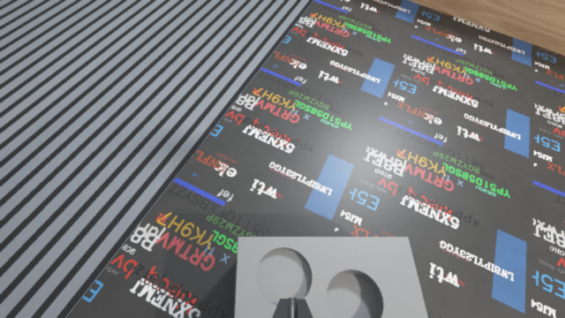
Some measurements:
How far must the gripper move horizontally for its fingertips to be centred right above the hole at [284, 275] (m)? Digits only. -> 0.033
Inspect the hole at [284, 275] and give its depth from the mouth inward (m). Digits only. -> 0.006
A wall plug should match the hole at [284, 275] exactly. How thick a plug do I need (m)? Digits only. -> 0.043
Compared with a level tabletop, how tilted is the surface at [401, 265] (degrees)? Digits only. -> 0
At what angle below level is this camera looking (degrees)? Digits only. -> 58
